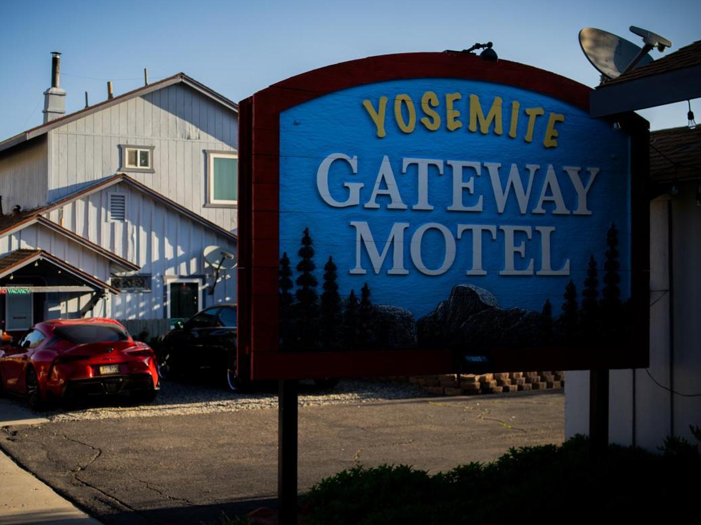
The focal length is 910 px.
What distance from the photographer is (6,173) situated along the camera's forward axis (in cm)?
2719

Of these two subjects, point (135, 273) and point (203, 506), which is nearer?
point (203, 506)

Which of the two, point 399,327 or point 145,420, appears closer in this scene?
point 399,327

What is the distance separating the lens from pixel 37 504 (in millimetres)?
8652

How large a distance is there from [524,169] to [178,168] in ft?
66.1

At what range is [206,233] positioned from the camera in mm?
23592

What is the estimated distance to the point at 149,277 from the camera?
75.1 ft

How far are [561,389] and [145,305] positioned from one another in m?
10.4

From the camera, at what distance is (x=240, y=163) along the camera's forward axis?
20.0ft

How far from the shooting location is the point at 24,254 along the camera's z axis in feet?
63.1

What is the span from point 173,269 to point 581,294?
57.4ft

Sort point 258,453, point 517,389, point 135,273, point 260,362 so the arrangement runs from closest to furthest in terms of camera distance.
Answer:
point 260,362 < point 258,453 < point 517,389 < point 135,273

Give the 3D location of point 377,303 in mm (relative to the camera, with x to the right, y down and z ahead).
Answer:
(184, 279, 6169)

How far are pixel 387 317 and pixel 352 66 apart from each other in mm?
1702

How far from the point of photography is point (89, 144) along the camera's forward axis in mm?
24426

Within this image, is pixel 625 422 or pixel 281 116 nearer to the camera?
pixel 281 116

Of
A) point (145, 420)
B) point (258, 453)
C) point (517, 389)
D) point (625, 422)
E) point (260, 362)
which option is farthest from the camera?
point (517, 389)

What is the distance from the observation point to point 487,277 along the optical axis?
6.51m

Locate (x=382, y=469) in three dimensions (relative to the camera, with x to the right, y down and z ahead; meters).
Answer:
(0.25, 1.65, 7.27)

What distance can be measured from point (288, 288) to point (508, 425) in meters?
8.27

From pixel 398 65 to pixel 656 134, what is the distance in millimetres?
4832

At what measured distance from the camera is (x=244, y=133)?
598 centimetres

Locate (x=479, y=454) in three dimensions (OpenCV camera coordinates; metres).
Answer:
(1.51, 2.27, 10.86)
